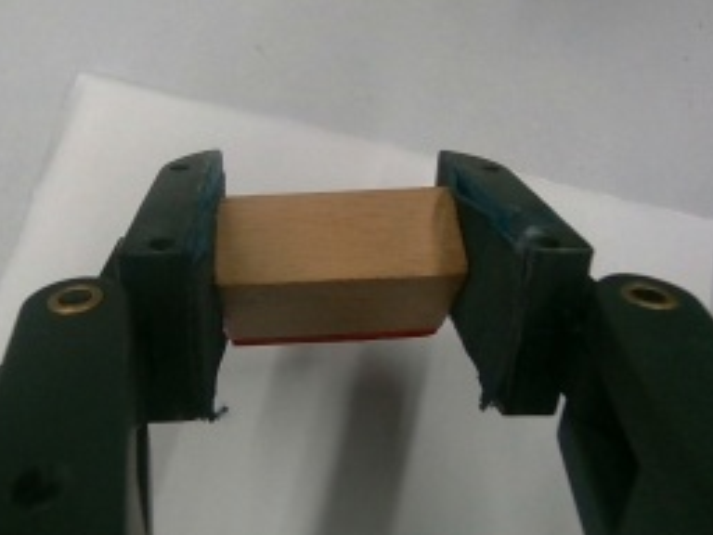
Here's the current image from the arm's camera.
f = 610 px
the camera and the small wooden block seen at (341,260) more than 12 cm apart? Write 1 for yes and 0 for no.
0

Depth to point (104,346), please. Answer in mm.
60 mm, roughly.

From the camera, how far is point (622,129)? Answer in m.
Somewhere near 0.146 m.

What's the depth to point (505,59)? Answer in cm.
15.2 cm, roughly.

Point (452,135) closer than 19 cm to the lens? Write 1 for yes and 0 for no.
1

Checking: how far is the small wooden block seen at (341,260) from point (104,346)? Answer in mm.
I get 35 mm.

